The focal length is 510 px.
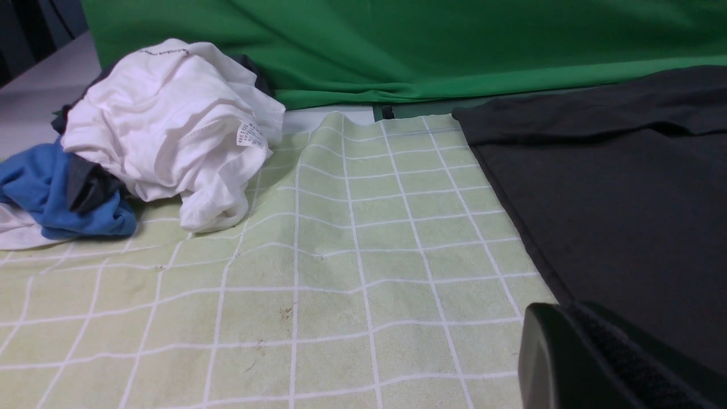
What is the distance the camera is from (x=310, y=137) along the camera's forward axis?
0.53m

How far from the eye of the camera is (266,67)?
621 millimetres

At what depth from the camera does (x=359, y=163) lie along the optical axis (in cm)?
50.4

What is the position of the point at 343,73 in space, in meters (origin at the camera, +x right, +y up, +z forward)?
(-0.027, 0.168, 0.627)

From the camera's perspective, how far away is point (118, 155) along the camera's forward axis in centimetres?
44.3

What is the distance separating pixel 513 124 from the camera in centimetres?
53.2

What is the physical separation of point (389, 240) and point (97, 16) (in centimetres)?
44.8

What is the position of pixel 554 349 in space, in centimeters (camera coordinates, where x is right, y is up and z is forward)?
(3.5, -2.6, 9.6)

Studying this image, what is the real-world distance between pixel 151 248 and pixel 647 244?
0.37 meters

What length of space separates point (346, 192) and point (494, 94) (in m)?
0.26

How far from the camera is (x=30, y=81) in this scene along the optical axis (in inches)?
31.47

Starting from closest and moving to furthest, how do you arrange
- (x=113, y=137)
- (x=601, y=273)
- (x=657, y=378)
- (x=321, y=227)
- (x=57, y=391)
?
1. (x=657, y=378)
2. (x=57, y=391)
3. (x=601, y=273)
4. (x=321, y=227)
5. (x=113, y=137)

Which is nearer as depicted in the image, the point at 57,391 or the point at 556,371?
the point at 556,371

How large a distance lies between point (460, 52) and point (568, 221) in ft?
0.99

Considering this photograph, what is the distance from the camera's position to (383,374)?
28.9 centimetres

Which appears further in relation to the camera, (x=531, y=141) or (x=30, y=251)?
(x=531, y=141)

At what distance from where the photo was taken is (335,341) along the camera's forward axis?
31.1cm

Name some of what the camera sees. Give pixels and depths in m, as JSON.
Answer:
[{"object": "tablecloth", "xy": [352, 255], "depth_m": 0.377}, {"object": "green fabric", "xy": [426, 45], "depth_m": 0.615}, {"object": "white garment", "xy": [170, 125], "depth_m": 0.430}, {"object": "blue garment", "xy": [50, 193], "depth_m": 0.409}, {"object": "shirt", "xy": [613, 199], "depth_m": 0.422}]
